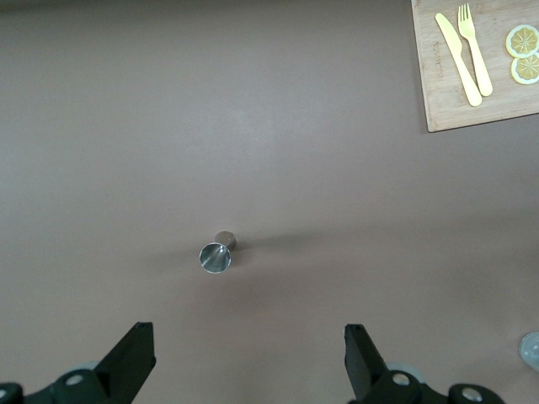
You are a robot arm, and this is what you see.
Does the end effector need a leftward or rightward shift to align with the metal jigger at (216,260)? left
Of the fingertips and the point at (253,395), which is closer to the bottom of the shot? The point at (253,395).
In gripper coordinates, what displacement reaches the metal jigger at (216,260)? 7.7 cm to the left, 5.2 cm down, 33.7 cm forward.
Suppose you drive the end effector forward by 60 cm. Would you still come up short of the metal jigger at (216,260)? No.
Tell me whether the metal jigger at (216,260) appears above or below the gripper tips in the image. Above.
